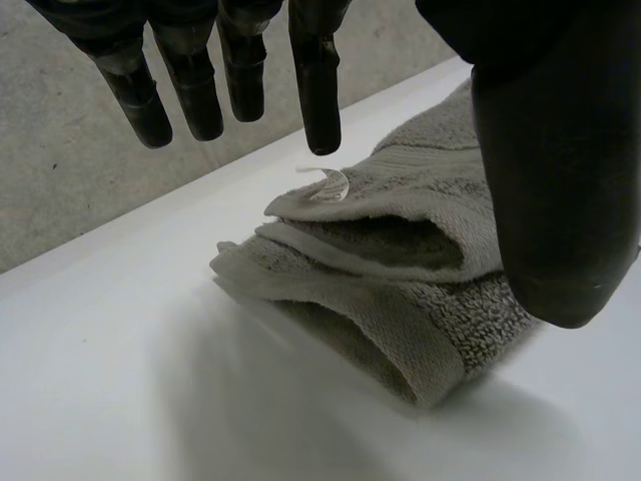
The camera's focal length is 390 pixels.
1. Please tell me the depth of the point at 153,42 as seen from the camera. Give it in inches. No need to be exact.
23 in
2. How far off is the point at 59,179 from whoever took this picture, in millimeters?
545 mm
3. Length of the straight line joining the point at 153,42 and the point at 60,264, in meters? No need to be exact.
0.34 m
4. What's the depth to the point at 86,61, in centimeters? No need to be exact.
53 cm
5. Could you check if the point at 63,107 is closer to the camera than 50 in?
Yes
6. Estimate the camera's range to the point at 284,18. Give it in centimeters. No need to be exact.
67 cm
